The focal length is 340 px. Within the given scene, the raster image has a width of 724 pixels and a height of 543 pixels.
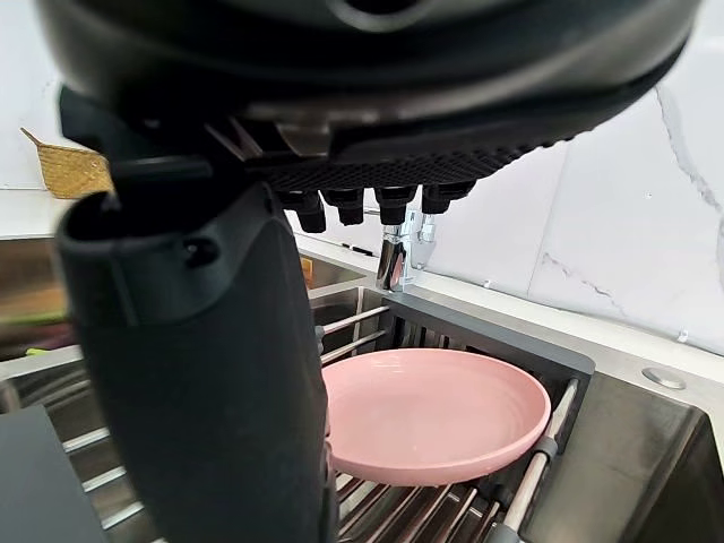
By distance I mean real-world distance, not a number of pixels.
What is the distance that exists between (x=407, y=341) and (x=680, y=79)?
0.380 metres

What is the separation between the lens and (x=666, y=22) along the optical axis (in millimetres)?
43

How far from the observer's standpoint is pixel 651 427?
0.861ft

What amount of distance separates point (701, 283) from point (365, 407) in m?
0.359

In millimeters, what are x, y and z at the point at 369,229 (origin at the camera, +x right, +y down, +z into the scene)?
(2, -84, 590)

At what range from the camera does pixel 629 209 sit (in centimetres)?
37.1

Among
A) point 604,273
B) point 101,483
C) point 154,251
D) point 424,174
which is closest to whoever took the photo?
point 154,251

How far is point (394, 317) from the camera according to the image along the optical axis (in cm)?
38.4

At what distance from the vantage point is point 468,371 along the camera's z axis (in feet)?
1.033

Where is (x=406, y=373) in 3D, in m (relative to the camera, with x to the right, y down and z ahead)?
(0.037, 0.093, 0.332)

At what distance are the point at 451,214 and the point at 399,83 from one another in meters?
0.468

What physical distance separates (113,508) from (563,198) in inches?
19.44

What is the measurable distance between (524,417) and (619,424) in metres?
0.095

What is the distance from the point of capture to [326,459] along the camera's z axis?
0.253 ft

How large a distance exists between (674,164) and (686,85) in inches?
3.00

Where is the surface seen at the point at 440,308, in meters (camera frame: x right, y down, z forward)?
(0.086, 0.037, 0.410)

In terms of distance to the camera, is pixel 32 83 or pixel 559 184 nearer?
pixel 559 184

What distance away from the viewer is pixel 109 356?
0.049 metres

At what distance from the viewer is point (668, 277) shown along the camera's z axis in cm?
35.9

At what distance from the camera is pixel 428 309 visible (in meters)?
0.397

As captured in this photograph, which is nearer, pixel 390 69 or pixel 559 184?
pixel 390 69

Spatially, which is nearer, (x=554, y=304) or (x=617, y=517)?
(x=617, y=517)

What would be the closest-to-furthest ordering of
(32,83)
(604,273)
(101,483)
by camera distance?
(101,483)
(604,273)
(32,83)
